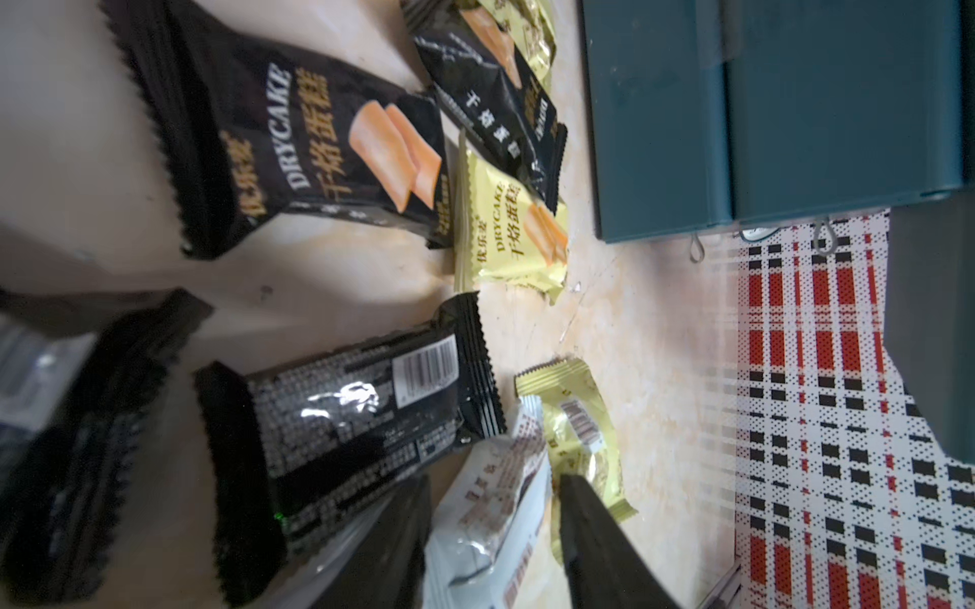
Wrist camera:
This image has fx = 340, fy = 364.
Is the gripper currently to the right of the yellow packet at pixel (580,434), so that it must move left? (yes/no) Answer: No
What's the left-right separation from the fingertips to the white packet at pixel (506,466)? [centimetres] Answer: 0.5 cm right
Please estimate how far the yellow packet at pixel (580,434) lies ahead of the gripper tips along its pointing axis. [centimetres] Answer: About 5.6 cm
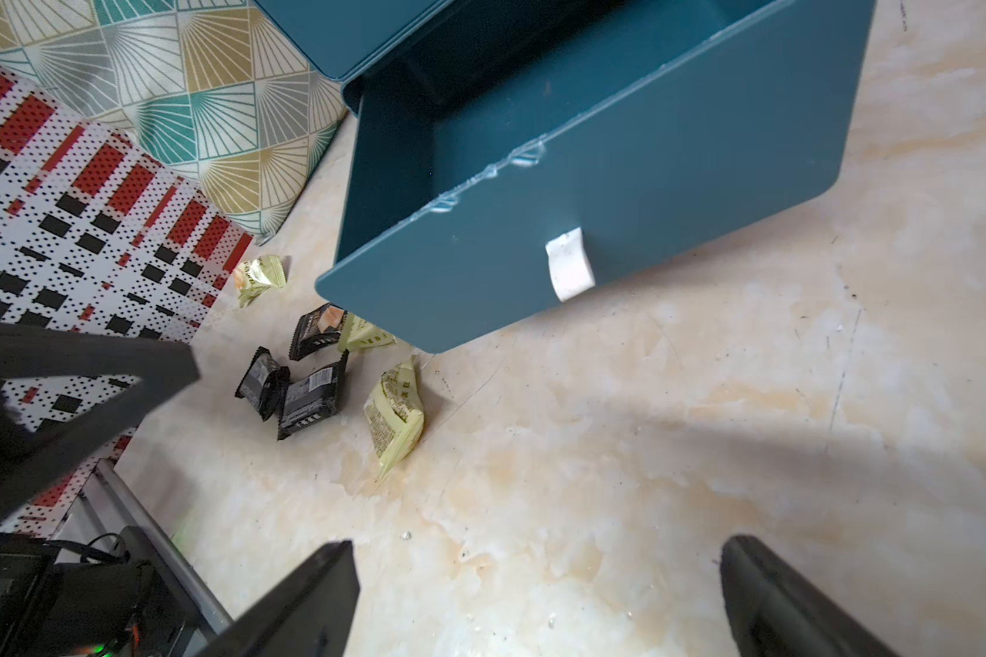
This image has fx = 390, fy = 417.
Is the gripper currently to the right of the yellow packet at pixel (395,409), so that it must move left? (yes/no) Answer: Yes
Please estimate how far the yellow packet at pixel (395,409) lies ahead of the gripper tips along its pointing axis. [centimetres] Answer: About 16.2 cm
